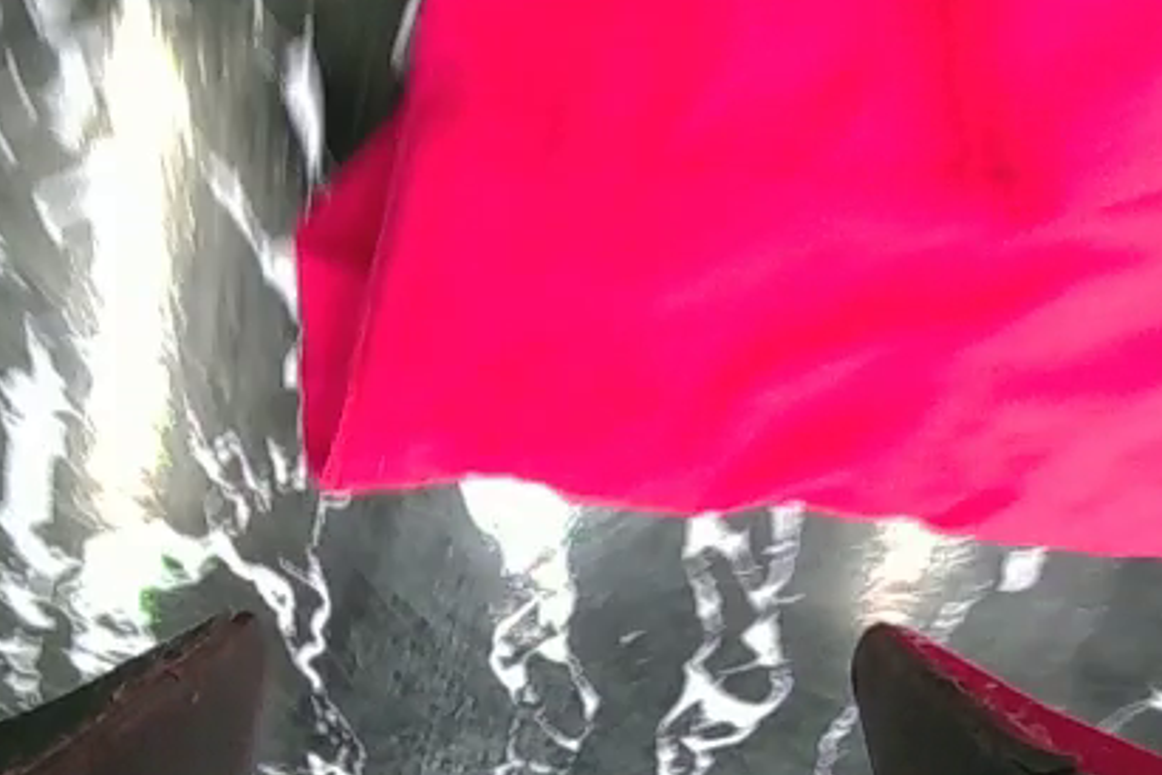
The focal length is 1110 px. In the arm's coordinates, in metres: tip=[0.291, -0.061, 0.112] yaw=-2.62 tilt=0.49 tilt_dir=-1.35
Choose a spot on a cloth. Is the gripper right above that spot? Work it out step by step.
Cloth: pixel (973, 176)
Where the gripper would land: (499, 448)
Offset right in the image: about 0.093 m
Offset up in the image: about 0.054 m
Image right, in the arm's axes = (cos(yaw), sin(yaw)) = (cos(-2.62), sin(-2.62)) = (-0.867, -0.498)
Image up, in the arm's axes = (-sin(yaw), cos(yaw)) = (0.498, -0.867)
Move = offset right * image right + offset up * image up = 0.093 * (-0.867, -0.498) + 0.054 * (0.498, -0.867) = (-0.054, -0.093) m
Goal = tip + move = (0.291, -0.061) + (-0.054, -0.093) = (0.237, -0.154) m
Distance to move = sqrt((-0.054)^2 + (-0.093)^2) = 0.108 m
Lined up (within 0.02 m)? 0.108 >= 0.02, so no
